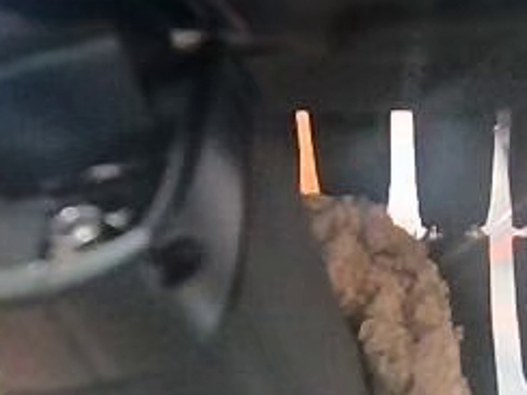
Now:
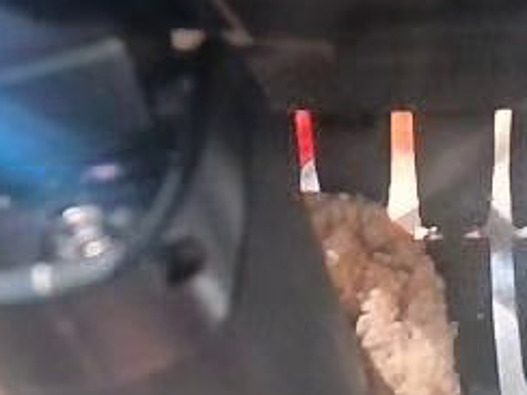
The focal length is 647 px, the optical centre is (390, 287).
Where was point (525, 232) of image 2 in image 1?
moved
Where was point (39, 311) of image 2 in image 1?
on the gripper
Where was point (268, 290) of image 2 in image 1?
on the gripper
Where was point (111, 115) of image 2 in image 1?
on the gripper
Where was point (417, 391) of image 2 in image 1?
moved
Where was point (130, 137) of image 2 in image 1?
on the gripper
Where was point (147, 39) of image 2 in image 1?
on the gripper
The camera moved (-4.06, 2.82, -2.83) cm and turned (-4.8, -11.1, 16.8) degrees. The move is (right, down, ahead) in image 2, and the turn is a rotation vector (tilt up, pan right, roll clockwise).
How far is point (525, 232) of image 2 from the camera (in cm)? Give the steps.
Match in image 1: it moved, so can't triangulate
Estimated depth ≈ 11.1 cm
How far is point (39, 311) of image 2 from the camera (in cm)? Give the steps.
Match in image 1: it moves with the camera, so can't triangulate
Estimated depth ≈ 5.2 cm
